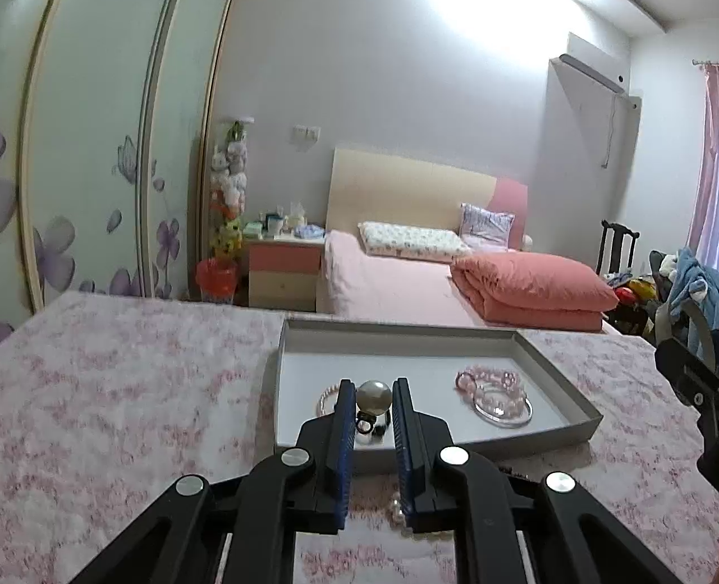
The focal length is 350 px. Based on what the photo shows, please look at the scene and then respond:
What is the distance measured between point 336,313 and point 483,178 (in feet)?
5.36

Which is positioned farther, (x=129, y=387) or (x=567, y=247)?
(x=567, y=247)

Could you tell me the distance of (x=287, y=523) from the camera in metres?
0.06

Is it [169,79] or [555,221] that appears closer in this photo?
[169,79]

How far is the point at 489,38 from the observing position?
194.0 cm

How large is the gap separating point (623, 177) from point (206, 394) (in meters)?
3.55

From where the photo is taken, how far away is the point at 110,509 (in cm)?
16.0

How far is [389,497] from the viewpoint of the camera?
0.23 metres

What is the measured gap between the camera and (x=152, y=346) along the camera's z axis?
0.36m

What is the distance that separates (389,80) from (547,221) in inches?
65.49

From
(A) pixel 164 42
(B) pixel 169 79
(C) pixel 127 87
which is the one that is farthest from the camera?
(B) pixel 169 79

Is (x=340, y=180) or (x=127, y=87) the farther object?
(x=340, y=180)

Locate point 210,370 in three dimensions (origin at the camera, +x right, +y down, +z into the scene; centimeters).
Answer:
(-16.0, 8.3, 34.1)

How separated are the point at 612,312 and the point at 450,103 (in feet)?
6.12

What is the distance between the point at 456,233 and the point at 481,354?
2060 millimetres

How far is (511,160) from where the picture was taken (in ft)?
7.56

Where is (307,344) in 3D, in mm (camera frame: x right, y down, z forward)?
(-62, 62, 407)

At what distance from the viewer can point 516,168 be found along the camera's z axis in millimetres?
2332

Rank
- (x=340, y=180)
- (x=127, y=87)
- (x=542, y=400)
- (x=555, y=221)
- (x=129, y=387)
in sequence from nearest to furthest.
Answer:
(x=129, y=387) → (x=542, y=400) → (x=127, y=87) → (x=340, y=180) → (x=555, y=221)

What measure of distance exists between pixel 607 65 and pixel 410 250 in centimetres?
253.4

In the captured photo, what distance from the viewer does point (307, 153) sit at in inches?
83.89

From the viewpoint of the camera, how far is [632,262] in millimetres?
2303

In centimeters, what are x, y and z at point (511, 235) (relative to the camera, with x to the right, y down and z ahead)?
(113.9, -43.0, 241.2)
